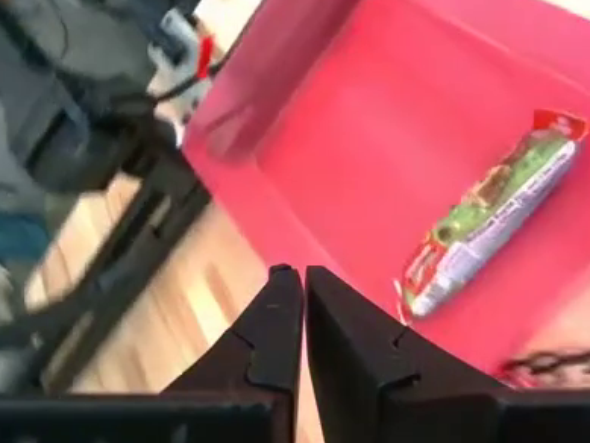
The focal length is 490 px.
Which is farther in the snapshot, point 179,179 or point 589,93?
point 179,179

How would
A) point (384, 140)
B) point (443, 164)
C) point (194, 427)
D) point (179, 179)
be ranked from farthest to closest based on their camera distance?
point (179, 179) > point (384, 140) > point (443, 164) > point (194, 427)

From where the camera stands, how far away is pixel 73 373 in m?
0.530

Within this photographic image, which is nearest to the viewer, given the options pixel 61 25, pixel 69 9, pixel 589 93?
pixel 589 93

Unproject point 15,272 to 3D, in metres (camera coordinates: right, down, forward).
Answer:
(-1.651, 0.301, 2.810)

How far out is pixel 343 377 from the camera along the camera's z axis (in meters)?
0.078

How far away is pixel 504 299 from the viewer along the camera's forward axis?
267 mm

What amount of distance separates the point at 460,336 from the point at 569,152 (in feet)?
0.364

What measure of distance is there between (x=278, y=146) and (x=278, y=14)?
100 millimetres

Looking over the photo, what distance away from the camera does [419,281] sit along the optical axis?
26.6cm

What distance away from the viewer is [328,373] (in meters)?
0.085

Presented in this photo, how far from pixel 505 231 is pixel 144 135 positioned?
0.836ft

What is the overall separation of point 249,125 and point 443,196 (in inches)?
6.61

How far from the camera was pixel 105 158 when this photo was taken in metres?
0.342

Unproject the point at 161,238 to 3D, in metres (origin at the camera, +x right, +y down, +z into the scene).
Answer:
(-0.122, 0.016, 0.443)

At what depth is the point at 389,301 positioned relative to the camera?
0.313 meters

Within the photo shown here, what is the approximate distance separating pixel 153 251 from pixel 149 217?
0.033 meters

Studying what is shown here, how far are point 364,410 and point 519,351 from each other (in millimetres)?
221

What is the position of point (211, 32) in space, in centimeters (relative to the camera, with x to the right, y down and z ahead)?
(-8.3, -18.8, 48.0)

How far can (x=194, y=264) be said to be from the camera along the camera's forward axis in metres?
0.438

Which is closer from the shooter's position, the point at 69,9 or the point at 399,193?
the point at 399,193

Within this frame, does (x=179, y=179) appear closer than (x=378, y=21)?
No

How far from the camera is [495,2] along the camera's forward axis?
0.818ft
